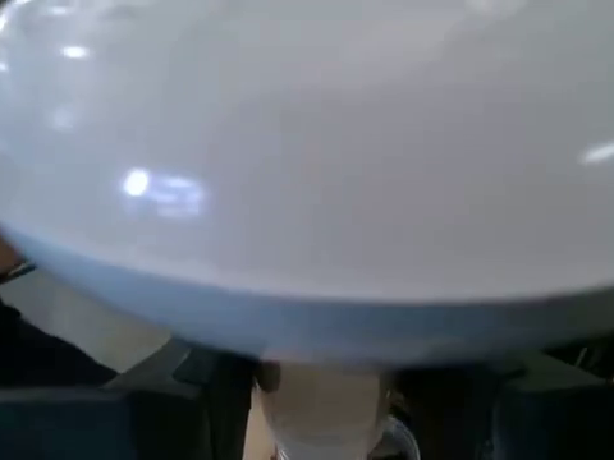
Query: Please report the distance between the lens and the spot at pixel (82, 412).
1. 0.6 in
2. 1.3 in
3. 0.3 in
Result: 2
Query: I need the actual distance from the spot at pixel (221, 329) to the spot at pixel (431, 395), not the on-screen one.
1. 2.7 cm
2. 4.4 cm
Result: 2
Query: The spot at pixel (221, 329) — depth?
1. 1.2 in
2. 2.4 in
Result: 2
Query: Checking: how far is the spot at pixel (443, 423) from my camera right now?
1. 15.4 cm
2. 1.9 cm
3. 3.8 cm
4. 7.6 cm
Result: 4
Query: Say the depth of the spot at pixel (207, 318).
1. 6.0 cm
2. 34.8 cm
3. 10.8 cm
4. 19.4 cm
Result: 1
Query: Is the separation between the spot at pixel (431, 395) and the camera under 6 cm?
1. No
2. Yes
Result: 1
